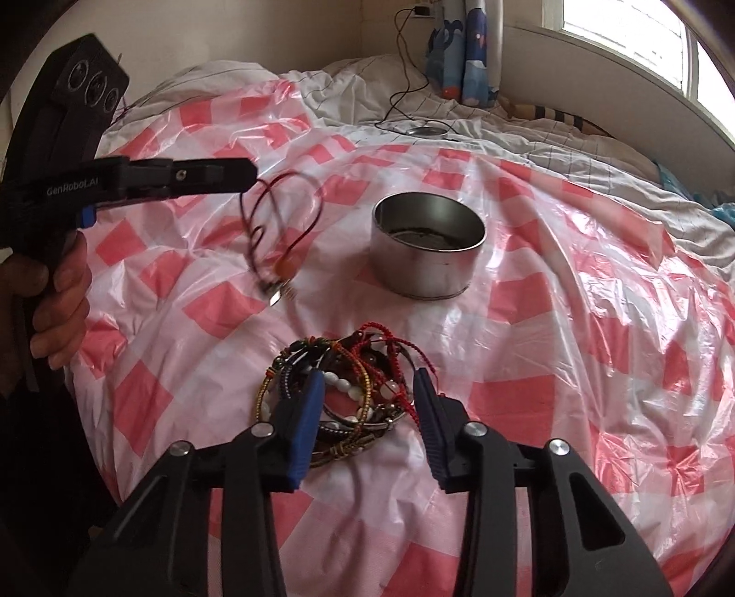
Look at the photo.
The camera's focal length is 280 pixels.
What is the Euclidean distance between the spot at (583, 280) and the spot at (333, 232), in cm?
26.7 cm
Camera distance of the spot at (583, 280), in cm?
22.7 cm
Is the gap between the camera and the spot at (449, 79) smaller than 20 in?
nope
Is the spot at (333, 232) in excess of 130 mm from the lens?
yep
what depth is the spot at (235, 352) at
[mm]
182 mm
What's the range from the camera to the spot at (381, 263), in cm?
22.9 cm
